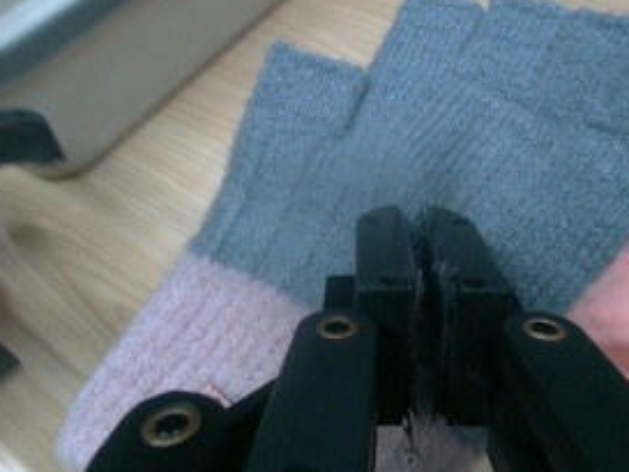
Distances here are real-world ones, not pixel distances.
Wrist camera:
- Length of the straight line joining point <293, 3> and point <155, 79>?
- Estimated: 0.131 meters.
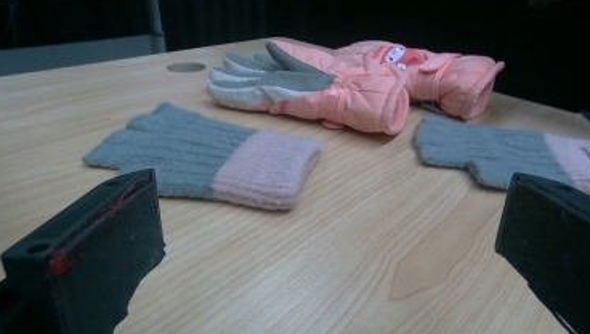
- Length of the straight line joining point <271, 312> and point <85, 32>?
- Estimated: 1.204 meters.
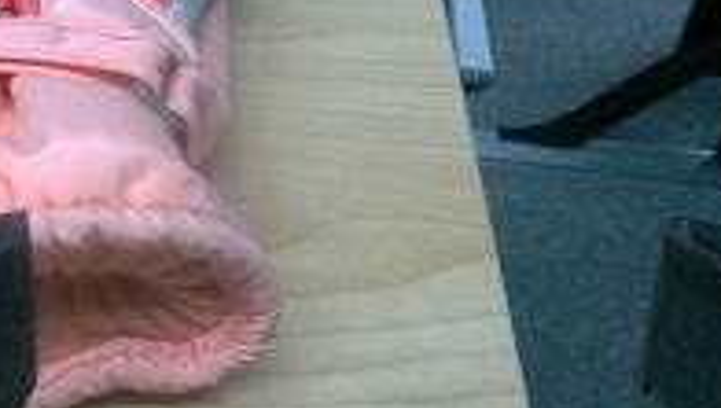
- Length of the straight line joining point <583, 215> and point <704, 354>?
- Estimated: 1.135 meters.
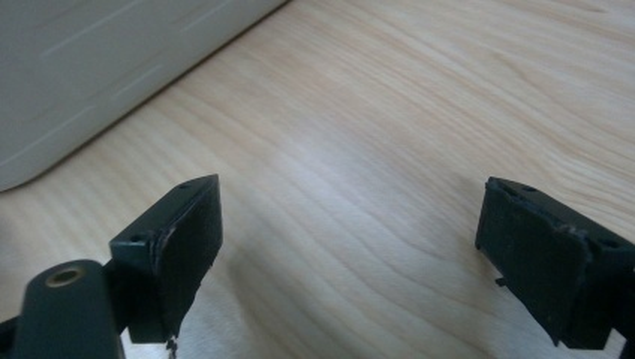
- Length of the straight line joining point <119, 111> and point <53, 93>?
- Estimated: 0.025 meters.
